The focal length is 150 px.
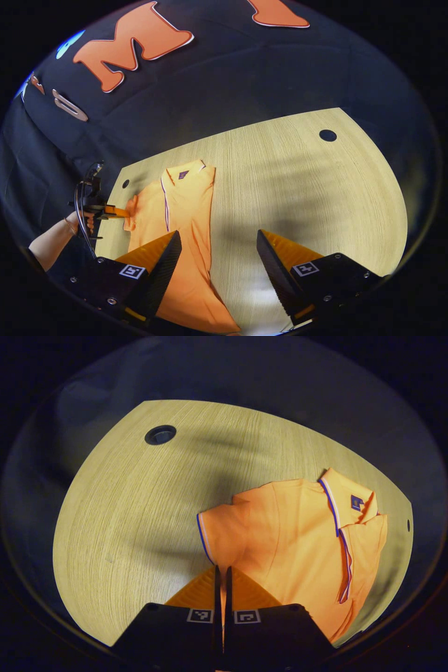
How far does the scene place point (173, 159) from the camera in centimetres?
54.8

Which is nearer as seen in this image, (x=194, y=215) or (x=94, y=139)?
(x=194, y=215)

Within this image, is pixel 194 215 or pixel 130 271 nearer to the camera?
pixel 130 271

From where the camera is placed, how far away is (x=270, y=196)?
11.96 inches

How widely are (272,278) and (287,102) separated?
48.4 centimetres

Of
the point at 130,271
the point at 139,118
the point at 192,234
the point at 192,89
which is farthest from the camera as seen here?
the point at 139,118

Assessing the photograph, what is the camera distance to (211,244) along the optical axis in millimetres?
279

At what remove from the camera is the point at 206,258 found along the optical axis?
257 millimetres

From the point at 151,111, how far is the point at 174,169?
0.795 ft

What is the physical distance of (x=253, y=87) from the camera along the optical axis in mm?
361

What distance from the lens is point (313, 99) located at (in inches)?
14.47

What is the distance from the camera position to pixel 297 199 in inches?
10.78

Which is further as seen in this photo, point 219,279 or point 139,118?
point 139,118

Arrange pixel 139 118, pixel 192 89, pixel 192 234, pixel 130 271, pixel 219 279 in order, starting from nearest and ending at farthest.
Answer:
pixel 130 271, pixel 219 279, pixel 192 234, pixel 192 89, pixel 139 118

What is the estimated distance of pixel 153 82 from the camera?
333 millimetres

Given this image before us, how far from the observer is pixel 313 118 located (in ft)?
1.300

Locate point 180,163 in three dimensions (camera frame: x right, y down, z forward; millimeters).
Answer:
(-151, -20, 512)

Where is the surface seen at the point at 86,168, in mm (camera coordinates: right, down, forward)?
(-912, -4, 684)

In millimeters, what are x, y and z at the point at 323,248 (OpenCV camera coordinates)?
(180, 159, 184)

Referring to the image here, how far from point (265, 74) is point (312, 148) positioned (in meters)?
0.251

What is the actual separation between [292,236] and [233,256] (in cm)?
12.1

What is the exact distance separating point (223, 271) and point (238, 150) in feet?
1.174

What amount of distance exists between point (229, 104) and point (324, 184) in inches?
14.04
